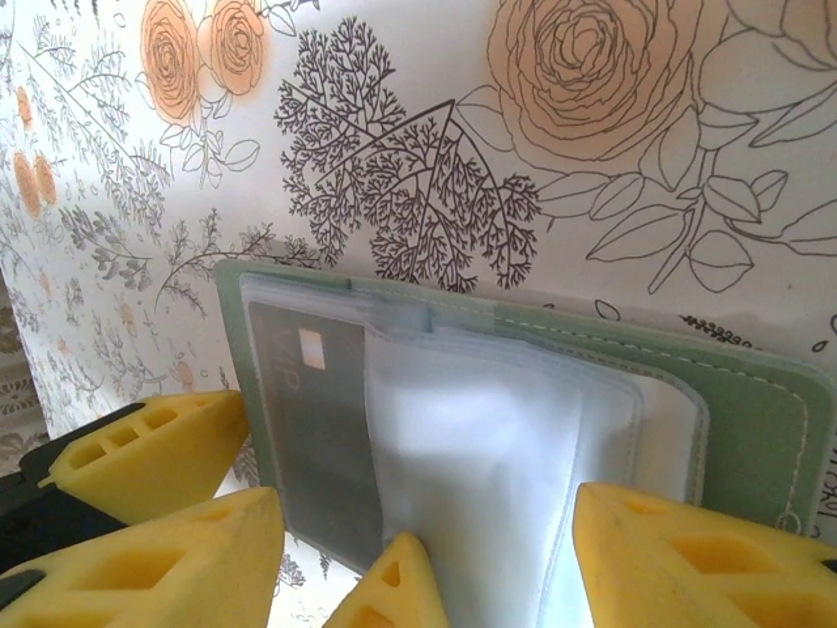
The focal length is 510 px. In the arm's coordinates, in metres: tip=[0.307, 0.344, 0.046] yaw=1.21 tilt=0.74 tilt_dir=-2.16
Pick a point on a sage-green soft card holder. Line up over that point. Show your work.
Sage-green soft card holder: pixel (772, 402)
Spot straight below the gripper: (505, 450)
Error right in the picture ≈ 0.046 m
Error up in the picture ≈ 0.024 m
Picture right, in the arm's axes = (cos(yaw), sin(yaw)) = (cos(1.21), sin(1.21)) = (0.353, 0.936)
Picture up, in the arm's axes = (-sin(yaw), cos(yaw)) = (-0.936, 0.353)
Move = error right · picture right + error up · picture up = 0.046 · (0.353, 0.936) + 0.024 · (-0.936, 0.353) = (-0.006, 0.052) m
New position = tip + move = (0.307, 0.344) + (-0.006, 0.052) = (0.301, 0.396) m
Length of the move = √((-0.006)² + 0.052²) = 0.052 m
Already lined up (within 0.02 m)? 0.052 ≥ 0.02, so no
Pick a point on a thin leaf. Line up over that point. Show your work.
Thin leaf: pixel (730, 196)
Spot straight below the gripper: (505, 450)
Error right in the picture ≈ 0.036 m
Error up in the picture ≈ 0.055 m
Picture right, in the arm's axes = (cos(yaw), sin(yaw)) = (cos(1.21), sin(1.21)) = (0.353, 0.936)
Picture up, in the arm's axes = (-sin(yaw), cos(yaw)) = (-0.936, 0.353)
Move = error right · picture right + error up · picture up = 0.036 · (0.353, 0.936) + 0.055 · (-0.936, 0.353) = (-0.039, 0.053) m
New position = tip + move = (0.307, 0.344) + (-0.039, 0.053) = (0.268, 0.397) m
Length of the move = √((-0.039)² + 0.053²) = 0.066 m
Already lined up (within 0.02 m)? 0.066 ≥ 0.02, so no
